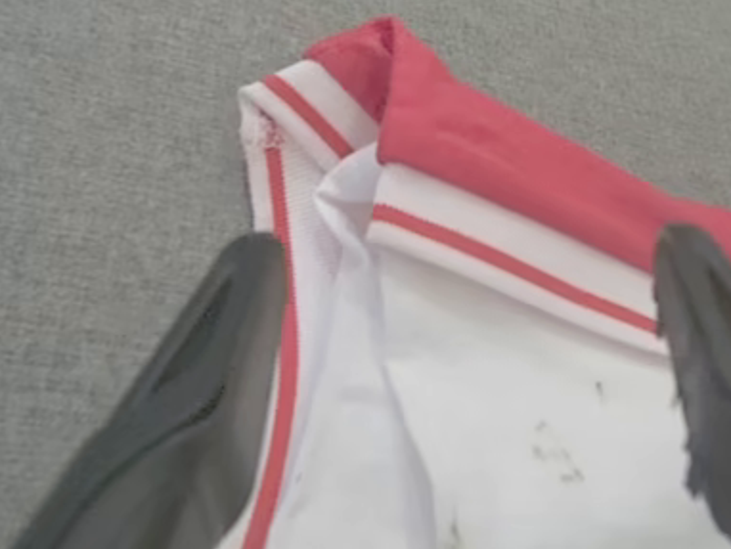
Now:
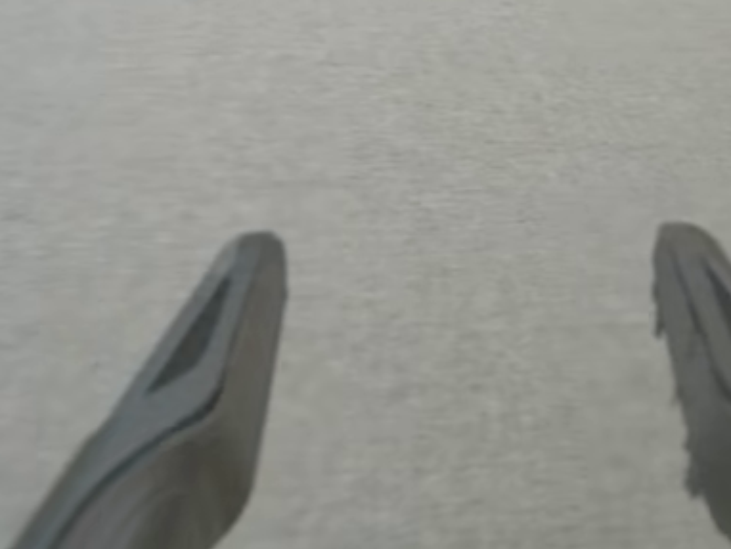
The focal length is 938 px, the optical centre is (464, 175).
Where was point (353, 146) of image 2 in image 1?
[425, 8]
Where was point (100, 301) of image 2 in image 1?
[187, 103]
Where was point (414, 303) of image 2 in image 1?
hidden
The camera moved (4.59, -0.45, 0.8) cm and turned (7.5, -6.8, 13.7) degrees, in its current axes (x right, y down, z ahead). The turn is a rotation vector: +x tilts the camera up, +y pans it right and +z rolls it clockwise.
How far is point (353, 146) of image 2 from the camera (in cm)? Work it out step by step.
Same point in image 1: (425, 8)
Lens distortion: small
Corrected for the turn = (425, 8) rotated by (-7.5, 6.8, -13.7) degrees = (512, 132)
Disparity in x = 512 − 353 = 159 px
Pixels from centre = 512 − 464 = 48 px
Depth = (focal length × move right − pixels from centre × move ahead) / disparity = (938 × 4.59 − 48 × 0.8) / 159 = (4305.42 − 38.4) / 159 = 4267.02 / 159 = 26.8 cm
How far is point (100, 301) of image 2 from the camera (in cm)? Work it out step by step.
Same point in image 1: (187, 103)
Lens distortion: small
Corrected for the turn = (187, 103) rotated by (-7.5, 6.8, -13.7) degrees = (309, 278)
Disparity in x = 309 − 100 = 209 px
Pixels from centre = 309 − 464 = -155 px
Depth = (focal length × move right − pixels from centre × move ahead) / disparity = (938 × 4.59 − (-155) × 0.8) / 209 = (4305.42 − (-124)) / 209 = 4429.42 / 209 = 21.2 cm
